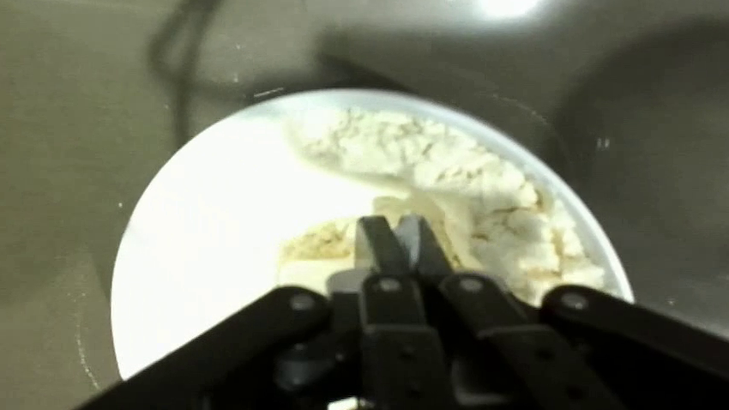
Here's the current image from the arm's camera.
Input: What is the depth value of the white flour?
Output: 0.182 meters or so.
